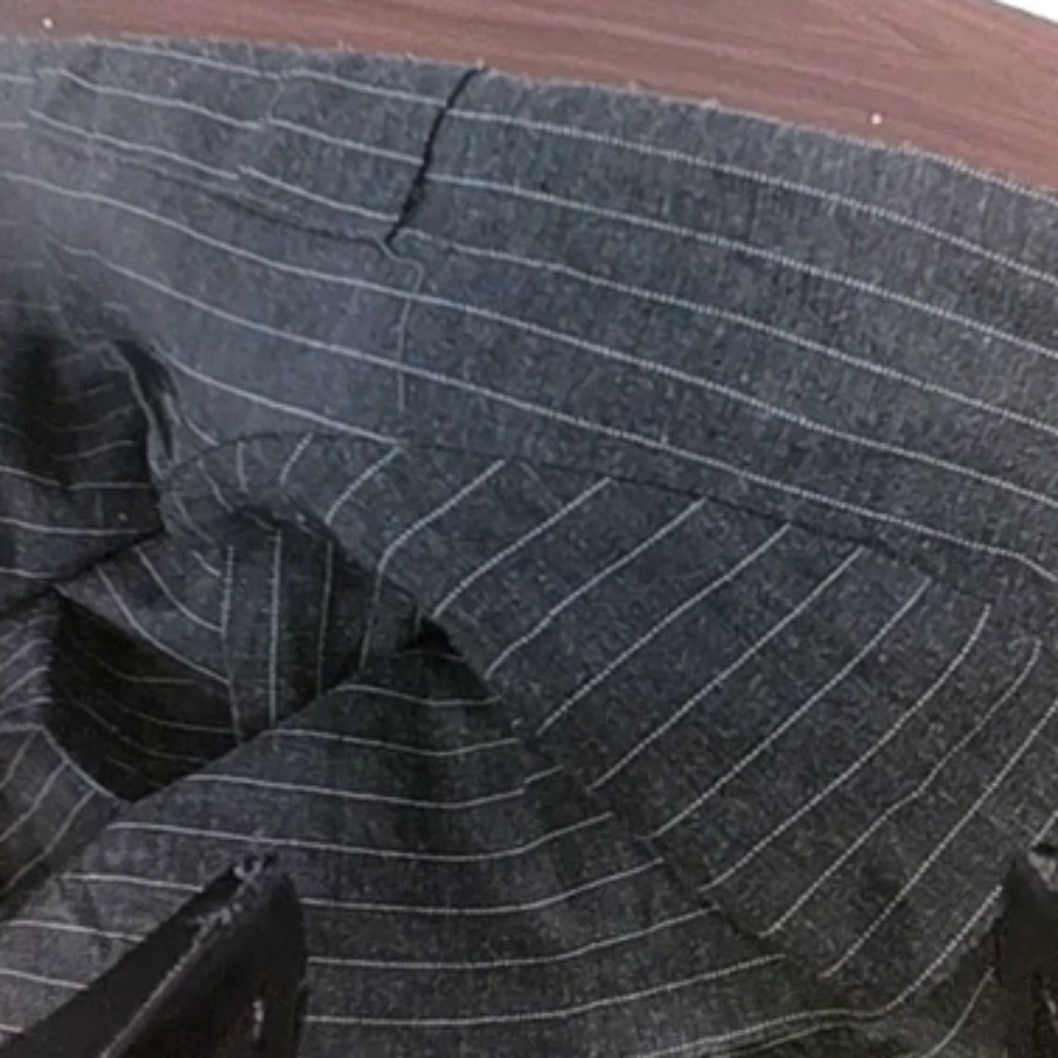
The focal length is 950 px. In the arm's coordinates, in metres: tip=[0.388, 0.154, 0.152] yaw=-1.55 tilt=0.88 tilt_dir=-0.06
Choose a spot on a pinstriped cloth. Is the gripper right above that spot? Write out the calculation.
Pinstriped cloth: pixel (632, 529)
Where the gripper would land: (618, 895)
Gap right in the image ≈ 0.000 m
Gap up in the image ≈ 0.054 m
Image right, in the arm's axes = (cos(yaw), sin(yaw)) = (cos(-1.55), sin(-1.55)) = (0.021, -1.000)
Image up, in the arm's axes = (-sin(yaw), cos(yaw)) = (1.000, 0.021)
Move = gap right × image right + gap up × image up = 0.000 × (0.021, -1.000) + 0.054 × (1.000, 0.021) = (0.054, 0.001) m
Goal = tip + move = (0.388, 0.154) + (0.054, 0.001) = (0.442, 0.155) m
Length of the move = √(0.054² + 0.001²) = 0.054 m
Lined up (within 0.02 m)? 0.054 ≥ 0.02, so no
